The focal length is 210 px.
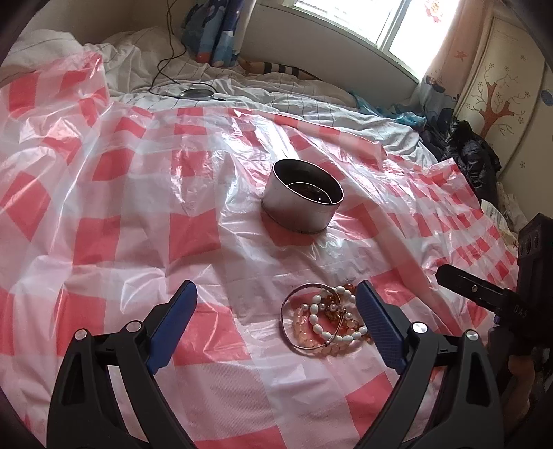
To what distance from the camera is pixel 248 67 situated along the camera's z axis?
75.3 cm

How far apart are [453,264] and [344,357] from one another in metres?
0.351

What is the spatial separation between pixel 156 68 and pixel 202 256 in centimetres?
71.5

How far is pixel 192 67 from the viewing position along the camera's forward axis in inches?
22.40

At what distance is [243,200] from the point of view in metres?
0.249

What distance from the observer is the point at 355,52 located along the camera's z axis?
0.827m

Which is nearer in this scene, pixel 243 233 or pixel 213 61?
pixel 243 233

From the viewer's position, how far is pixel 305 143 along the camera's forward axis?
41.2 cm

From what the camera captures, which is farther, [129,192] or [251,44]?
[251,44]

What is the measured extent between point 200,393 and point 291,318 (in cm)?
10.2

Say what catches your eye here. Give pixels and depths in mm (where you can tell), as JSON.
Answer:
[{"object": "slim polished metal bangle", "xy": [293, 340]}, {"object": "thin plastic sheet", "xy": [214, 235], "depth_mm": 204}]

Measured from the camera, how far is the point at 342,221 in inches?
11.69

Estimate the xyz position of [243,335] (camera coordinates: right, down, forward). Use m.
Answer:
(-0.024, 0.084, 0.146)

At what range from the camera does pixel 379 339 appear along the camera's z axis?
7.7 centimetres

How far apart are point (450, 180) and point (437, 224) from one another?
1.455 ft

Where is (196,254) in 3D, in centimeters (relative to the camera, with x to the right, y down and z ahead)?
(-7.4, 2.8, 19.3)

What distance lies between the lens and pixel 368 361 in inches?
6.06

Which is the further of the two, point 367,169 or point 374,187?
point 367,169
